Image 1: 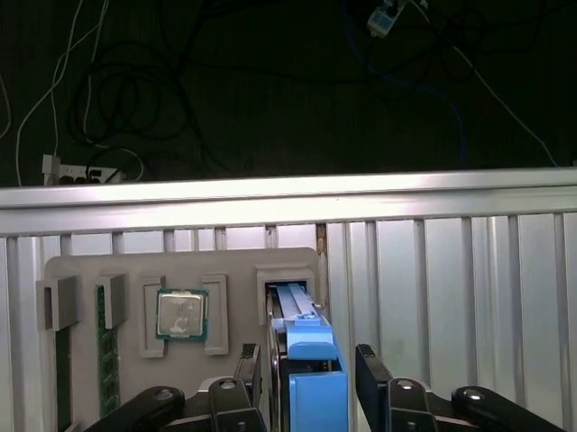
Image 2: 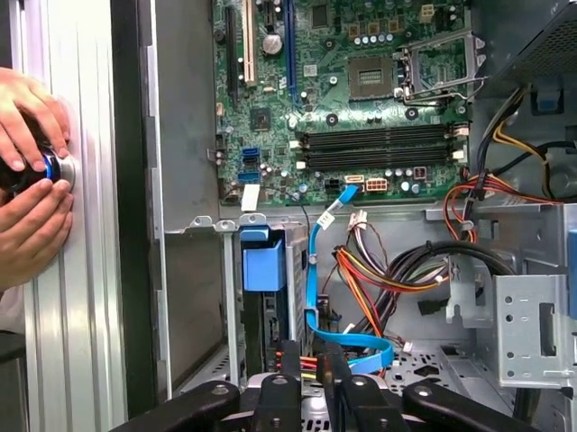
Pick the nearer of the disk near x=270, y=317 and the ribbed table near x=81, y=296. disk
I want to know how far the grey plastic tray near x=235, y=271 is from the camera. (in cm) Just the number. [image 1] 26.9
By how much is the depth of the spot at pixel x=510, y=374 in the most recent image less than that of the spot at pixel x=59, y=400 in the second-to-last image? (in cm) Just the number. 5.9
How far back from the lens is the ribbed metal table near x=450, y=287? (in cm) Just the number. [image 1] 28.7
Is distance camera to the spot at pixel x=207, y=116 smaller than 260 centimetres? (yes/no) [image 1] yes
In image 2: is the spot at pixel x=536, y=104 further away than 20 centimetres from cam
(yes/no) yes
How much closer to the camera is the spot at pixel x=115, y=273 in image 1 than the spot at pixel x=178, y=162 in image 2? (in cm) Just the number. 4.2
